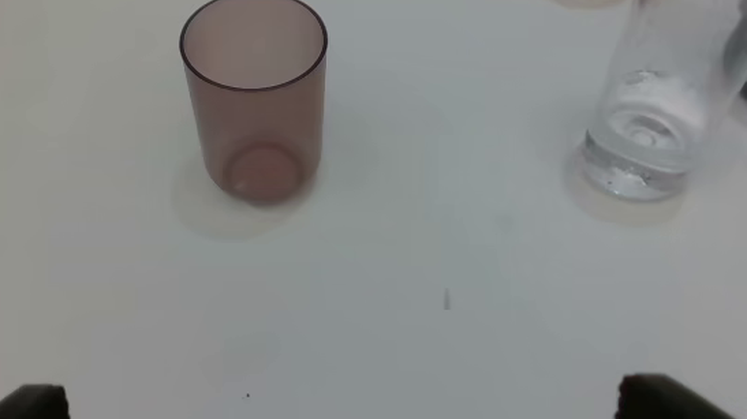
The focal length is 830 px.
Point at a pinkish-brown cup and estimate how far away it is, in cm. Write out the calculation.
Pixel: (254, 100)
Edge pixels: (190, 98), (324, 98)
Size in pixels = 324 - 190 = 134 px
Real size ≈ 6.7 cm
Depth = focal length * real size / size in pixels = 830 * 6.7 / 134 = 41.5 cm
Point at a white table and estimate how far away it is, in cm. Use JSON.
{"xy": [37, 213], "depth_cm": 46.2}
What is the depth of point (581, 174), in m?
0.476
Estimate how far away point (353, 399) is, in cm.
39.0
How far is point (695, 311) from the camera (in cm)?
41.8
